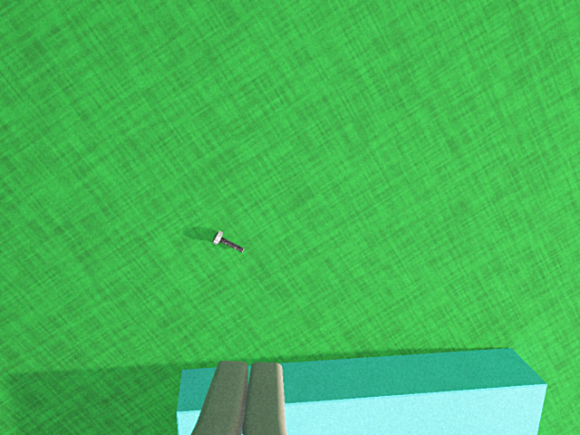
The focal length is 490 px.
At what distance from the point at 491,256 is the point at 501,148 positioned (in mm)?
62

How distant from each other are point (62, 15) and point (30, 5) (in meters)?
0.01

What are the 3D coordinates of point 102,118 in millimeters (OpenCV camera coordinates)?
(-88, -47, 232)

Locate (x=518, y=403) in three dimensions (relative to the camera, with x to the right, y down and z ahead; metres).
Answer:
(0.125, 0.102, 0.269)

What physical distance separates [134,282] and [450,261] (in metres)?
0.17

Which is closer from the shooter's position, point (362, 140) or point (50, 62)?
point (50, 62)

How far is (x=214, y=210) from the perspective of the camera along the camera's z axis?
253 mm

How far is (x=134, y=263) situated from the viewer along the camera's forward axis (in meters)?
0.26

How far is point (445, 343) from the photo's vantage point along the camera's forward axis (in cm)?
29.6

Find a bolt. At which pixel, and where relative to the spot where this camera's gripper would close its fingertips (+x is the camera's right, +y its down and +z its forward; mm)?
[227, 242], offset (-20, -38, 99)

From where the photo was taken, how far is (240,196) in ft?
0.83

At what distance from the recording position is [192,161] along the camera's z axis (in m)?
0.24

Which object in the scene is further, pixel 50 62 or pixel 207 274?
pixel 207 274

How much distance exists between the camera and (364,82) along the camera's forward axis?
0.24 metres

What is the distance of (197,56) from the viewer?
0.752 ft

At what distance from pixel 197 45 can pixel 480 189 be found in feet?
0.54

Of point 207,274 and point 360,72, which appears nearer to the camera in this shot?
point 360,72

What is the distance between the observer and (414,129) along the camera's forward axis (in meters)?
0.25
